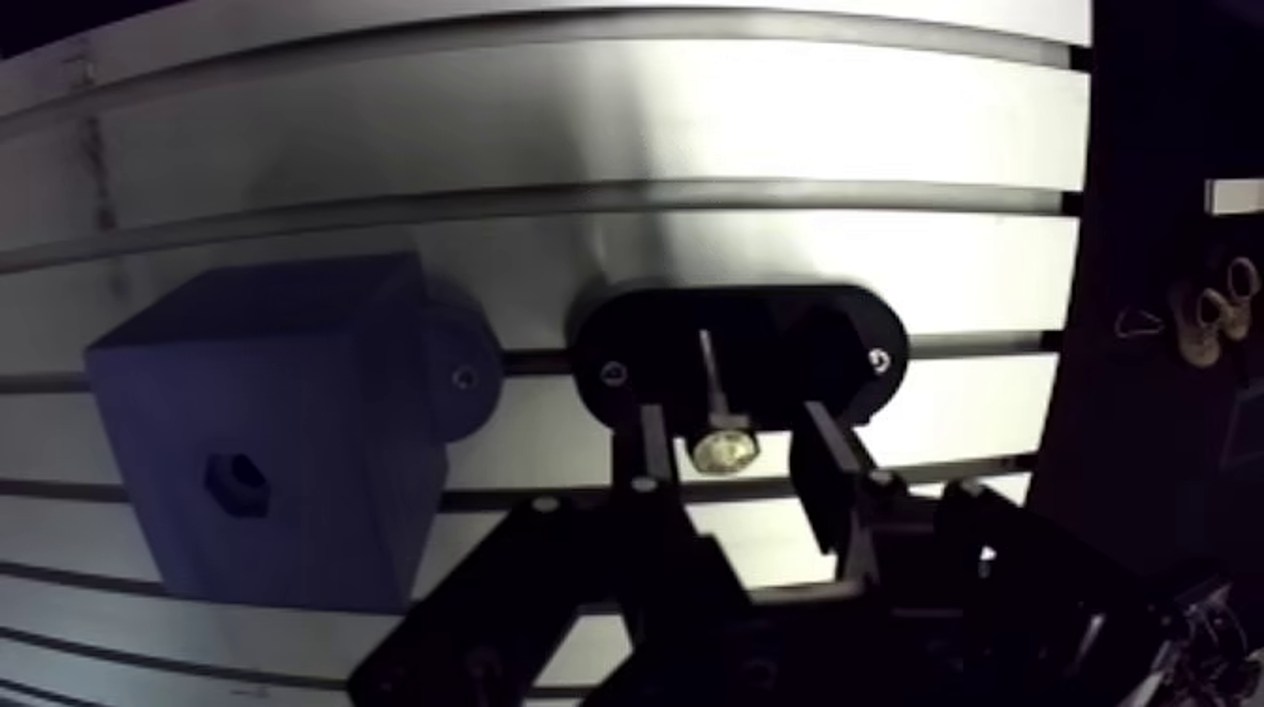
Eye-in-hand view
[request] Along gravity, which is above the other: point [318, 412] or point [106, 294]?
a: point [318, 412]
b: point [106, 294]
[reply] a
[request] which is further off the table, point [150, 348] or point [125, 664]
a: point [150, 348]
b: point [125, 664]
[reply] a
